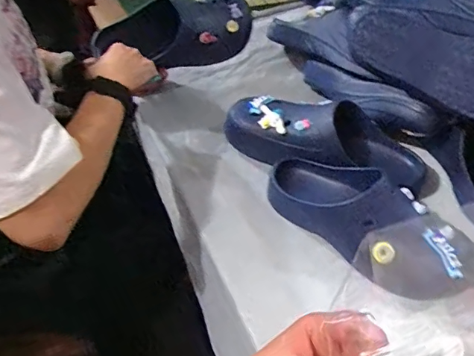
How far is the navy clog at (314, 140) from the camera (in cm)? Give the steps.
Opposite edges: (224, 123), (427, 166)
Actual size ≈ 30.8 cm
Size in the image = √((427 − 224)² + (166 − 123)²) = 208 px
Focal length ≈ 460 px
Depth = focal length × actual size / size in the image = 460 × 30.8 / 208 = 68.1 cm
